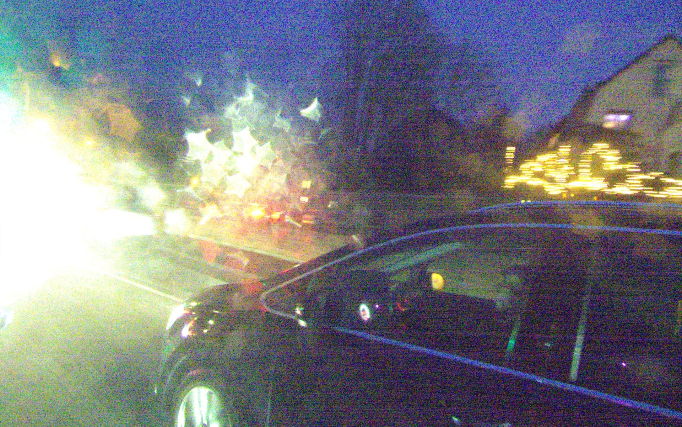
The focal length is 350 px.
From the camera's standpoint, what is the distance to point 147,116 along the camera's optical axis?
2161cm

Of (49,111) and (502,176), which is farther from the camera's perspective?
(49,111)

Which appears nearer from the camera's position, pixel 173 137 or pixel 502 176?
pixel 502 176

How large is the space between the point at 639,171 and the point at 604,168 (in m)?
1.72

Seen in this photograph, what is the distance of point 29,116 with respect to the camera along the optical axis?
951 inches

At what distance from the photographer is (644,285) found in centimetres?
112

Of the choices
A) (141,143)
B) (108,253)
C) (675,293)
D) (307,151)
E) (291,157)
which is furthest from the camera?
(291,157)

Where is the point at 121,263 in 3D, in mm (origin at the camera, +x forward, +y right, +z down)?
(7801, -4915, 870)

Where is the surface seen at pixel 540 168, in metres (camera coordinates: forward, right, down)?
(13.71, 7.76, -2.05)

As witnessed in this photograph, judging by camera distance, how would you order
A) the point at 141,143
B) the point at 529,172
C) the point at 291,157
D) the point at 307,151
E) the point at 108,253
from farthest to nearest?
the point at 291,157 → the point at 307,151 → the point at 141,143 → the point at 529,172 → the point at 108,253

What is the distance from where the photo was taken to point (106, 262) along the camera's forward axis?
7.75m

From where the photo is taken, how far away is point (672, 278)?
43.3 inches

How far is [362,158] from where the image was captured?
28932 millimetres

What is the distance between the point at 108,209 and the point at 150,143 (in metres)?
16.1

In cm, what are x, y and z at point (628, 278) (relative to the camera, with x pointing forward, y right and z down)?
(112, 92, 17)

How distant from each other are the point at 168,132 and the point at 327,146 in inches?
582

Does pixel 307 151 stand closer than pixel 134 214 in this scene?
No

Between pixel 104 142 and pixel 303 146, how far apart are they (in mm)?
16311

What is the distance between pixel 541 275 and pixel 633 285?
370mm

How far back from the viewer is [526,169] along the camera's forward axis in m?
13.9

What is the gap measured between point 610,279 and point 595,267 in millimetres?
61

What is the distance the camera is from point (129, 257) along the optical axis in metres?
8.77

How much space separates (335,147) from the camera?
89.0 ft
